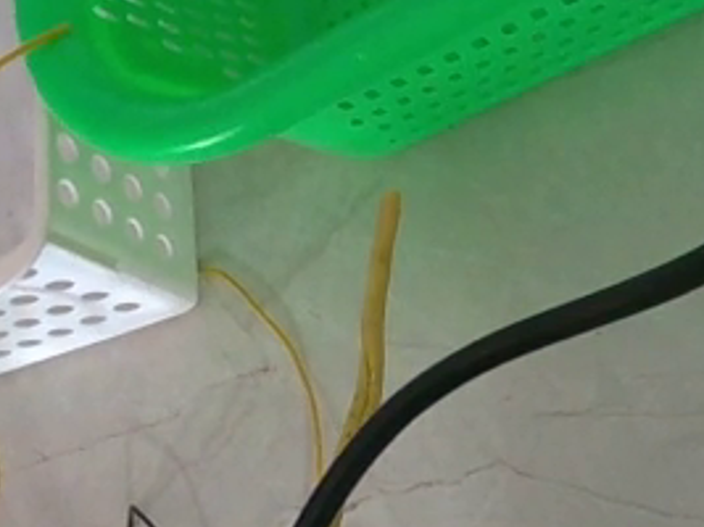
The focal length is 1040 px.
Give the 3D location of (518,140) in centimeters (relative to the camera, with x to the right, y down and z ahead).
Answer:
(4.7, -3.4, 30.8)

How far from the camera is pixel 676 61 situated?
0.293 metres

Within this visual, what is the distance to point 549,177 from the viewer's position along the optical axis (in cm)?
29.9

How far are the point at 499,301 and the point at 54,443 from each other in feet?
0.554

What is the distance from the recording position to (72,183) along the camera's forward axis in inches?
11.50

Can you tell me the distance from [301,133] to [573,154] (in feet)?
0.248

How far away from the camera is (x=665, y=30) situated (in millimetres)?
297

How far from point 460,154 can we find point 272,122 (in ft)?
0.319

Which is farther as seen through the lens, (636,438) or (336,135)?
(336,135)

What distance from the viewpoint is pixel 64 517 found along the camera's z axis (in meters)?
0.346

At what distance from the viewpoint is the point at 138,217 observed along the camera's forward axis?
32.1cm

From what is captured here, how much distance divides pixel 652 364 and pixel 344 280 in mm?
96

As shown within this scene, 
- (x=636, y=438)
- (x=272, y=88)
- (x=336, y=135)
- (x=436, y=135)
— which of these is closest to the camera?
(x=272, y=88)

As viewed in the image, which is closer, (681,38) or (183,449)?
(681,38)

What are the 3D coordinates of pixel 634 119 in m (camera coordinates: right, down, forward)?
(0.075, -0.038, 0.293)

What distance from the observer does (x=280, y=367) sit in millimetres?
323

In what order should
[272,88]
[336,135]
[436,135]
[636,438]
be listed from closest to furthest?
[272,88] < [636,438] < [336,135] < [436,135]

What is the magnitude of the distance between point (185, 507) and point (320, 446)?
0.172 ft

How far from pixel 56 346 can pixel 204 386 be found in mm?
59

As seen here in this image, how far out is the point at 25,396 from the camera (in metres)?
0.373

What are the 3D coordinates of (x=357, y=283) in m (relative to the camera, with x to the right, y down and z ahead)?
(0.001, 0.006, 0.318)

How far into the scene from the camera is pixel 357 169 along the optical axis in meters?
0.332

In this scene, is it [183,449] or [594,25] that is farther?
[183,449]
